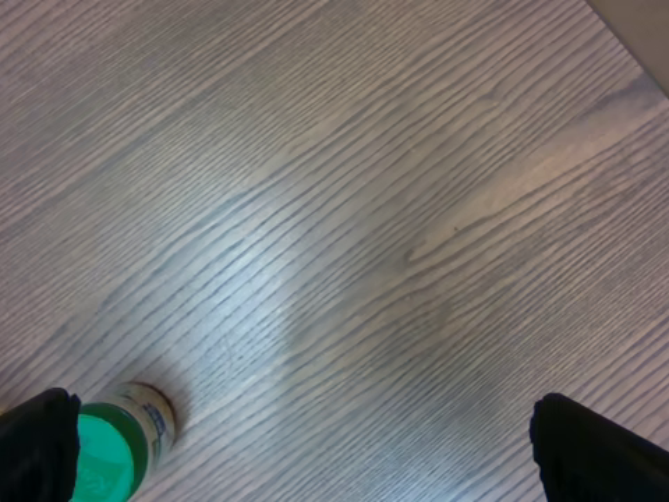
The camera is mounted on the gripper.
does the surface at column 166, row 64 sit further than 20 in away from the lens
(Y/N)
N
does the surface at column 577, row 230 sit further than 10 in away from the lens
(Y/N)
Y
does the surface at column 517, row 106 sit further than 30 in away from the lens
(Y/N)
N
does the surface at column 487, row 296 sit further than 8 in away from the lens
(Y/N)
Y
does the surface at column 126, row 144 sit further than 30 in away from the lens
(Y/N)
N
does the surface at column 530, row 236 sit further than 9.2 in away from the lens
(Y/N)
Y
